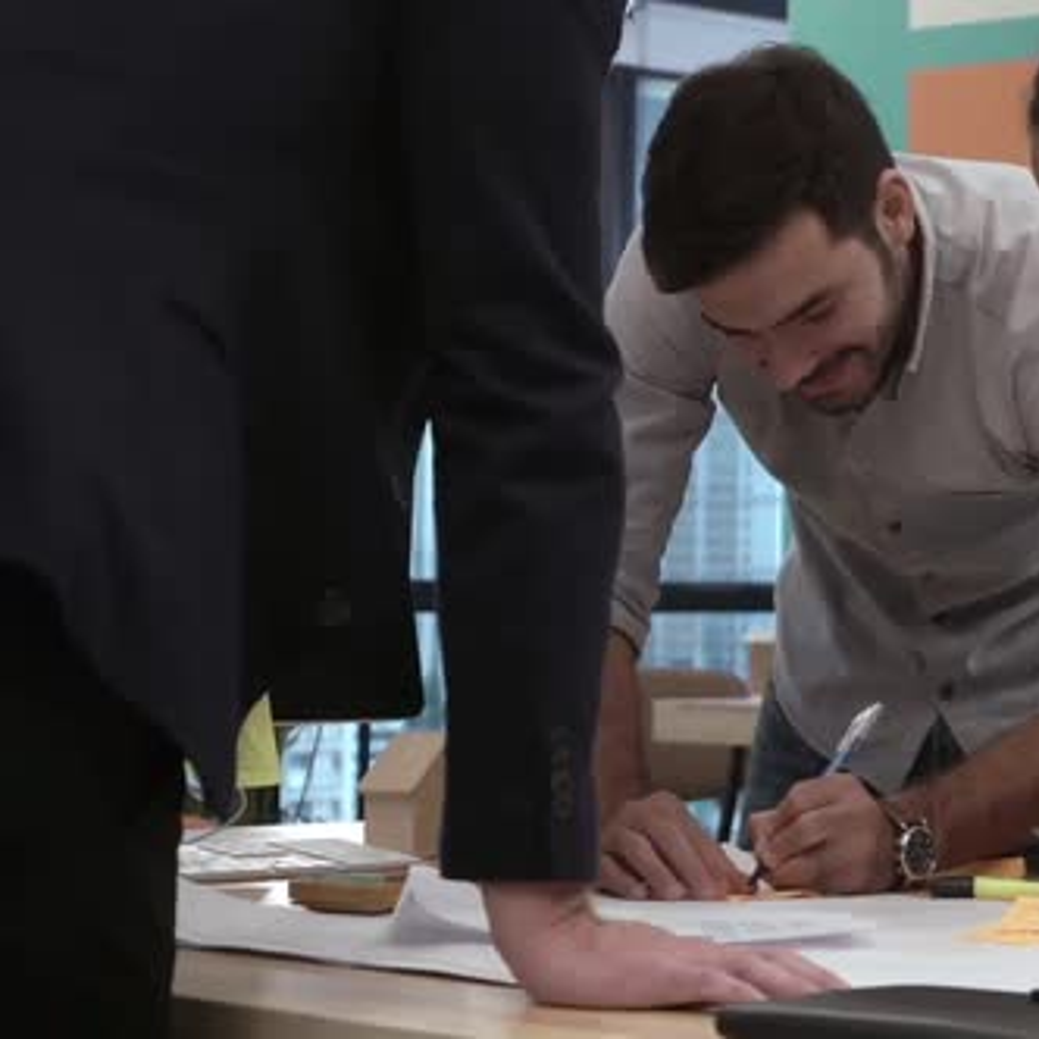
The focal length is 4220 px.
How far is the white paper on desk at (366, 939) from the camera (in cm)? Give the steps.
Edge pixels: (179, 894), (487, 930)
Real span ≈ 16.6 cm
Apparent span = √((487 − 179)² + (930 − 894)²) = 310 px
Distance from the camera = focal length × real span ÷ apparent span = 4220 × 16.6 ÷ 310 = 226.0 cm
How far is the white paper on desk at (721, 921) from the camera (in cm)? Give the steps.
Edge pixels: (393, 912), (854, 918)
Real span ≈ 24.8 cm
Apparent span = √((854 − 393)² + (918 − 912)²) = 461 px
Distance from the camera = focal length × real span ÷ apparent span = 4220 × 24.8 ÷ 461 = 227.0 cm
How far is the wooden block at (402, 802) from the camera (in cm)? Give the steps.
Edge pixels: (421, 728), (418, 859)
Real span ≈ 9.1 cm
Apparent span = √((421 − 418)² + (859 − 728)²) = 131 px
Distance from the camera = focal length × real span ÷ apparent span = 4220 × 9.1 ÷ 131 = 293.1 cm
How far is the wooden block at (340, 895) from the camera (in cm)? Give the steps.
Edge pixels: (288, 894), (402, 894)
Real span ≈ 6.5 cm
Apparent span = 402 − 288 = 114 px
Distance from the camera = focal length × real span ÷ apparent span = 4220 × 6.5 ÷ 114 = 240.6 cm
